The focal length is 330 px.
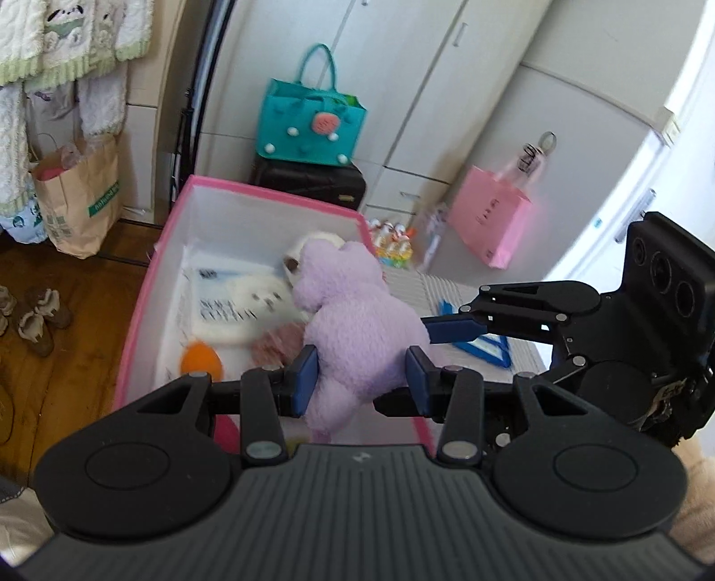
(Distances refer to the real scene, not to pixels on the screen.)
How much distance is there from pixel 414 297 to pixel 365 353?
35.2 cm

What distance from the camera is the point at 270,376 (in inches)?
4.41

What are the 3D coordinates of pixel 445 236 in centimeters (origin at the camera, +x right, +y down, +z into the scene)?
(37.5, -23.0, 137.7)

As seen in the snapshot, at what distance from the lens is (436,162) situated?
1268 millimetres

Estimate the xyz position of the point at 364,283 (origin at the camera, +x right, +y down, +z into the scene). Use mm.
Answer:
(4, -4, 186)

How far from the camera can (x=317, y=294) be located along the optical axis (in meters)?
0.181

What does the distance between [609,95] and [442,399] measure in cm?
111.8

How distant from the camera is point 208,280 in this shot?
334 mm

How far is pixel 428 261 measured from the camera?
1.448 m

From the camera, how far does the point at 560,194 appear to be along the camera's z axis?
875 millimetres

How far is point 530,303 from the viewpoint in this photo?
197mm

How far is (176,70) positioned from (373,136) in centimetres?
76.9

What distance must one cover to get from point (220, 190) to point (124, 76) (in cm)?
91.9

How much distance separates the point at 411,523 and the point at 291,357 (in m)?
0.268

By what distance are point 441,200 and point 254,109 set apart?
0.883m

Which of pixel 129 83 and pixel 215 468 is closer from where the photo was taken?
pixel 215 468

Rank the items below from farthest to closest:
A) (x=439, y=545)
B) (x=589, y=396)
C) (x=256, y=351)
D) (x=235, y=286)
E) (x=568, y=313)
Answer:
(x=235, y=286) → (x=256, y=351) → (x=568, y=313) → (x=589, y=396) → (x=439, y=545)

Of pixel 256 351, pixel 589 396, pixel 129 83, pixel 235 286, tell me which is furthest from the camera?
pixel 129 83

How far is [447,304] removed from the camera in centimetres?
49.4

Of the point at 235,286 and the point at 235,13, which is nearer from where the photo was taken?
the point at 235,286

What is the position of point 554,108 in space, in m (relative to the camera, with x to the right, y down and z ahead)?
(0.684, -0.626, 0.886)

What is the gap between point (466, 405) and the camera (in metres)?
0.083

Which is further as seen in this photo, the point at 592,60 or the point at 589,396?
the point at 592,60
